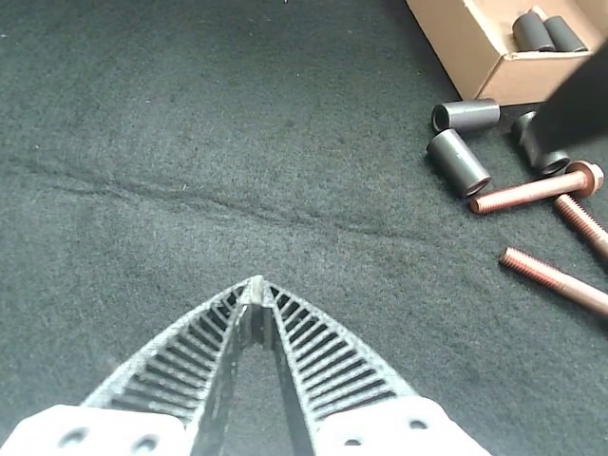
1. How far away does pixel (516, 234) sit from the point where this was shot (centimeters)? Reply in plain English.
It's roughly 21.4 centimeters from the lens.
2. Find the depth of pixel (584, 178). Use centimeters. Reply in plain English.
That's 22.4 centimeters.
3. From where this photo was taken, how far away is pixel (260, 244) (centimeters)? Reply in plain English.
Estimated at 18.8 centimeters.
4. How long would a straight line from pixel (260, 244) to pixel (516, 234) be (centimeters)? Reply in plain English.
It's about 12.7 centimeters.
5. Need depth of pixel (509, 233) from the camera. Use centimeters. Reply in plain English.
Pixel (509, 233) sits about 21.4 centimeters away.
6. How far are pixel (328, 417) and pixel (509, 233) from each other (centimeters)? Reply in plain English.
It's about 17.1 centimeters.
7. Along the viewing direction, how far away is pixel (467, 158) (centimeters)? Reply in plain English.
Roughly 21.3 centimeters.
